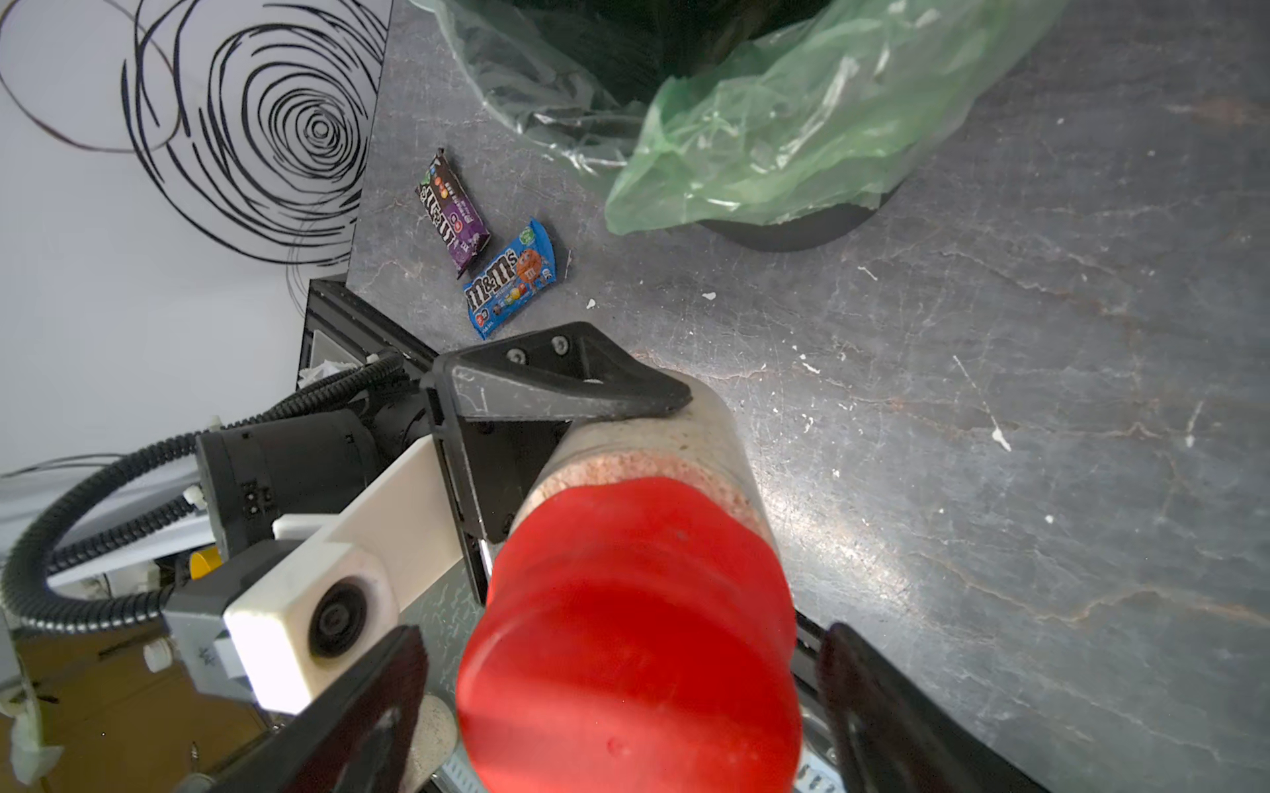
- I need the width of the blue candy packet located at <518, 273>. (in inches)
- 2.3 inches.
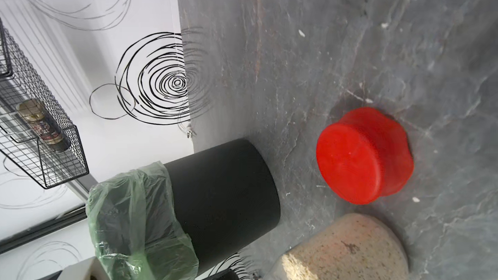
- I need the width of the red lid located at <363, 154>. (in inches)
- 2.8 inches.
